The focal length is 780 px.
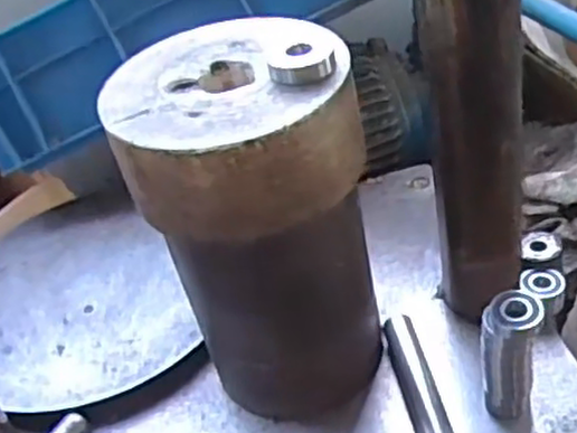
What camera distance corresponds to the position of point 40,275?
0.741 m

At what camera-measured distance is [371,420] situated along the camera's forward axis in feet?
1.856

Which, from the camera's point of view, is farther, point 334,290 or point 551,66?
point 551,66

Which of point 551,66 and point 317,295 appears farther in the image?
point 551,66

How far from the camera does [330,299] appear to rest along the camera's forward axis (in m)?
0.526

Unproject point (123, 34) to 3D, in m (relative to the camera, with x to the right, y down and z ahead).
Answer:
(-0.151, -0.172, 0.761)

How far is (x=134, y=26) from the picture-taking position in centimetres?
75.9

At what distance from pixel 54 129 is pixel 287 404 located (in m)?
0.368

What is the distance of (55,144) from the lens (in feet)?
2.545

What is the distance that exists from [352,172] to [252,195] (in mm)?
77

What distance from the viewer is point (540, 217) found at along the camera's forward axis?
2.581ft

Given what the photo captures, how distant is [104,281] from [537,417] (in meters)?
0.389

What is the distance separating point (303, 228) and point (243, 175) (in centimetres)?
6.1

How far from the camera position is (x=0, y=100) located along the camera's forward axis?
0.758 m

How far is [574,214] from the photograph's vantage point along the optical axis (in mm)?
776

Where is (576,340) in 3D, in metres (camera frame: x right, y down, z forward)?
(0.247, 0.106, 0.640)

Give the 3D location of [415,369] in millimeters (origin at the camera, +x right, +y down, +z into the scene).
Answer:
(95, 113, 569)

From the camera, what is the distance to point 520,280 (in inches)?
23.72

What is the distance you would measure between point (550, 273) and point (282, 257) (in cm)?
24.4

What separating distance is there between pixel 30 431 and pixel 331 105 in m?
0.366
